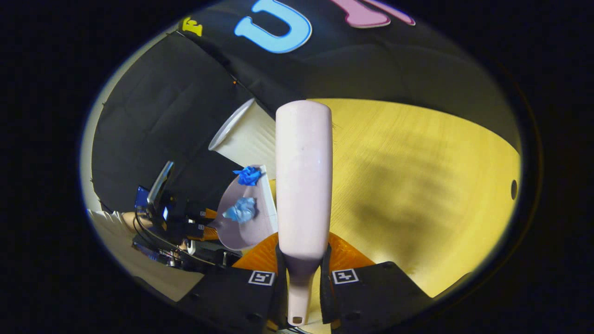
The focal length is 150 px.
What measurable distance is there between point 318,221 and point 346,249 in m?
0.040

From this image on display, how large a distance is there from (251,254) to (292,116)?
4.28 inches

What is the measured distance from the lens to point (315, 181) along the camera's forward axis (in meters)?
0.083

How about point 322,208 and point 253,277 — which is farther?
point 322,208

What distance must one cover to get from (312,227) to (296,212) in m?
0.015

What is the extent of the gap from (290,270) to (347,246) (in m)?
0.050

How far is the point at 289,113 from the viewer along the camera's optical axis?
8.1 cm

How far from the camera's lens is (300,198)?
0.275 feet

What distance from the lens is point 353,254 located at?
0.276 ft

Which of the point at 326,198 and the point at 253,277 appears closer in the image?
the point at 253,277

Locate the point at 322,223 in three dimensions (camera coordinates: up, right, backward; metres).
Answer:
(-0.038, 0.016, -0.087)

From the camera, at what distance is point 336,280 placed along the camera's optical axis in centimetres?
5.3

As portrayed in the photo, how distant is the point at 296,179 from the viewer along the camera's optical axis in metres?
0.083

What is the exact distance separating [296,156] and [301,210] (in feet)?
0.118

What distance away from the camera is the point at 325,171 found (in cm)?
8.4

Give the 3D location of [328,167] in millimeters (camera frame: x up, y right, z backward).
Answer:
(2, 18, -85)

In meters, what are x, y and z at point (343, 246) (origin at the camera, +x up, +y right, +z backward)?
(-0.066, 0.035, -0.098)

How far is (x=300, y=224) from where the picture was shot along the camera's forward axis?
3.35 inches

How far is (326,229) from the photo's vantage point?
90 mm
